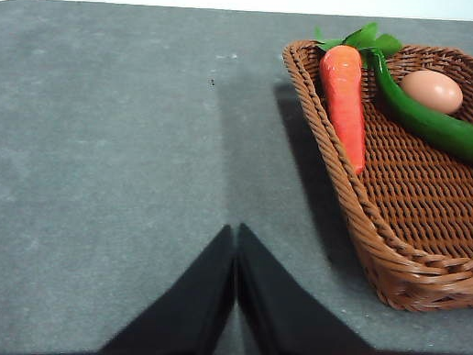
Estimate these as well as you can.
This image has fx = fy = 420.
Q: How long is the pinkish egg-like ball @ column 431, row 91, measured along its longest visible side?
A: It's about 5.9 cm long.
Q: Let me check the distance from the pinkish egg-like ball @ column 431, row 91 to the basket @ column 412, row 216.
A: Straight line: 15.2 cm.
Q: How far is it from the green vegetable @ column 436, row 126 over to the carrot @ column 344, row 102?
A: My estimate is 8.4 cm.
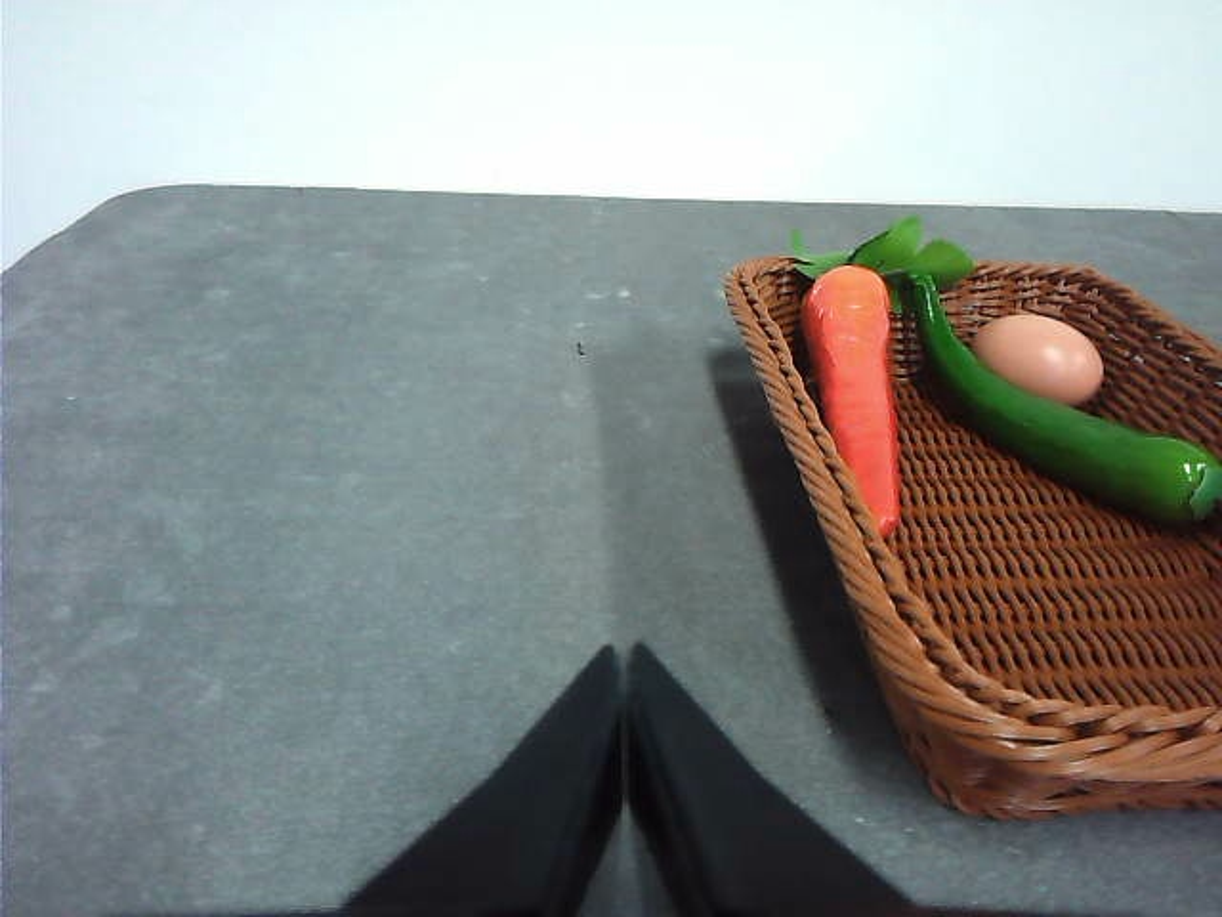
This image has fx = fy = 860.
Q: Let me check the distance from the pinkish egg-like ball @ column 1035, row 354 to the green pepper @ column 1058, row 428.
A: Straight line: 5.3 cm.
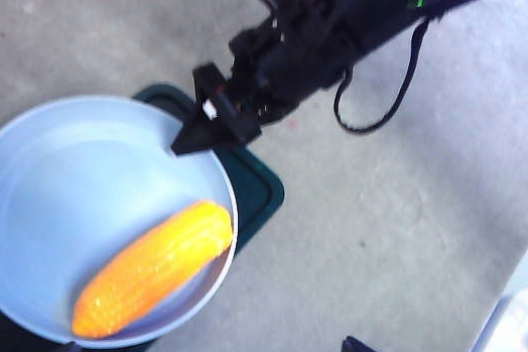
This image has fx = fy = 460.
Q: Let me check the distance from the plate @ column 55, row 192 to the corn @ column 156, row 265.
A: Straight line: 11.5 cm.
